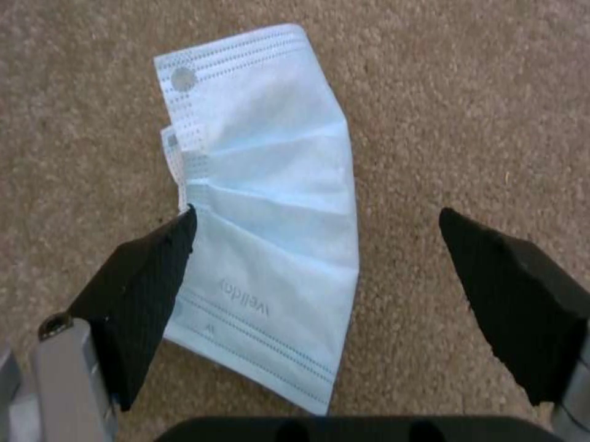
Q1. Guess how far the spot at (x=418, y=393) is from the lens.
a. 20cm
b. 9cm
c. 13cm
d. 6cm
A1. c.

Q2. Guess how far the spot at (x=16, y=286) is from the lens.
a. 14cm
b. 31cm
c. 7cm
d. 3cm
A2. a.

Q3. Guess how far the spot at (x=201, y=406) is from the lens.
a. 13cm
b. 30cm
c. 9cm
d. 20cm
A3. a.

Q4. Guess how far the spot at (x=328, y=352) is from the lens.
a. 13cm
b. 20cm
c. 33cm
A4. a.

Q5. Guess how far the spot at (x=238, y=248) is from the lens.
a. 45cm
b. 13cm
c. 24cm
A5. b.

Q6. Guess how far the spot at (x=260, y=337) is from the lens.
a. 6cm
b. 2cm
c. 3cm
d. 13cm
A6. d.

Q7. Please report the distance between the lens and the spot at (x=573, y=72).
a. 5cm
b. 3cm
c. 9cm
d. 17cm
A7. d.

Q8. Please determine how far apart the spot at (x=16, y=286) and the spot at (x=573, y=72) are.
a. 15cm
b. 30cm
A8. b.

